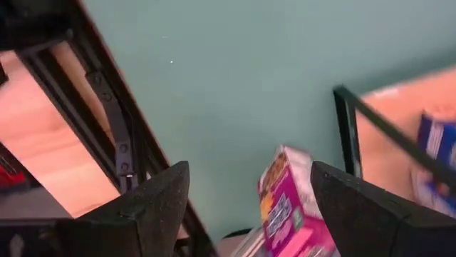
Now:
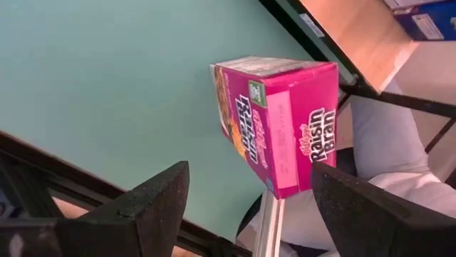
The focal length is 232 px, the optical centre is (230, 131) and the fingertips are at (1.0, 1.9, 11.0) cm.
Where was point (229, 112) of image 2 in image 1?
[271, 187]
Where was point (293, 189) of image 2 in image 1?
out of view
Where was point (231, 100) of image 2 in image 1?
[279, 188]
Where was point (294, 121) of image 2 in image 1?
[303, 248]
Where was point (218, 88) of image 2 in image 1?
[275, 164]
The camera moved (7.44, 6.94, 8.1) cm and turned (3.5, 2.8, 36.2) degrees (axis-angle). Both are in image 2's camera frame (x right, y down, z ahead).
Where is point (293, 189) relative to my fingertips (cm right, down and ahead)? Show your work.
In image 1: out of view, so can't triangulate
Depth by eye ≈ 13.1 cm
Right of the camera = (x − centre x) × depth / focal length = (293 − 230) × 13.1 / 232 = 3.6 cm
Down from the camera = (y − centre y) × depth / focal length = (189 − 131) × 13.1 / 232 = 3.3 cm
From the fingertips = (right, down, depth) − fingertips = (3.6, 3.3, 13.1) − (1.0, 1.9, 11.0) = (2.6, 1.4, 2.1) cm
Would closing now pinch that exact spot? no
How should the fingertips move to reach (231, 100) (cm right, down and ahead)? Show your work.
In image 1: (279, 188)
Lens distortion: small
With the camera's turn undone = (279, 188) rotated by (-3.5, -2.8, -36.2) degrees = (297, 165)
Shift in x = 297 − 231 = 66 px
Pixels from centre = 297 − 230 = 67 px
Depth = (focal length × move right − pixels from centre × move ahead) / shift = (232 × 7.44 − 67 × 8.1) / 66 = (1726.08 − 542.7) / 66 = 1183.38 / 66 = 17.9 cm
Right of the camera = (x − centre x) × depth / focal length = (231 − 230) × 17.9 / 232 = 0.1 cm
Down from the camera = (y − centre y) × depth / focal length = (100 − 131) × 17.9 / 232 = -2.4 cm
From the fingertips = (right, down, depth) − fingertips = (0.1, -2.4, 17.9) − (1.0, 1.9, 11.0) = (-0.9, -4.3, 6.9) cm
Would closing now pinch that exact spot? no
